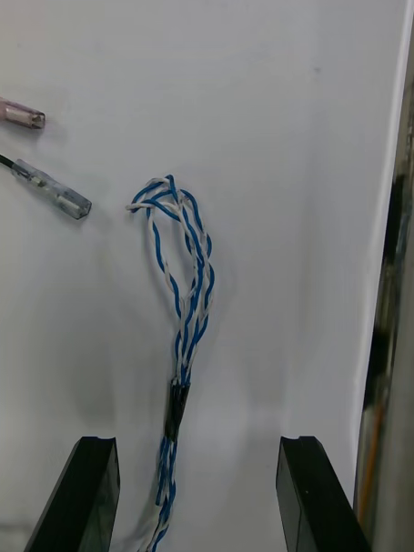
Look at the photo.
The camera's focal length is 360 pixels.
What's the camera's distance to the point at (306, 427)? 122 mm or so.
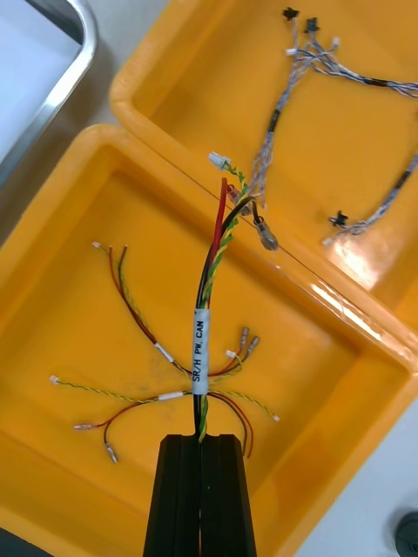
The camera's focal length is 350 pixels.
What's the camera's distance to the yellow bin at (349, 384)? 345 mm or so.
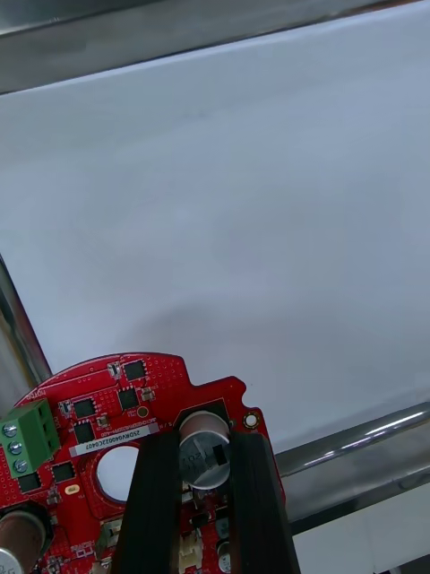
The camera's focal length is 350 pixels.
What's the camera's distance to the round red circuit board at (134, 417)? 111 mm or so.
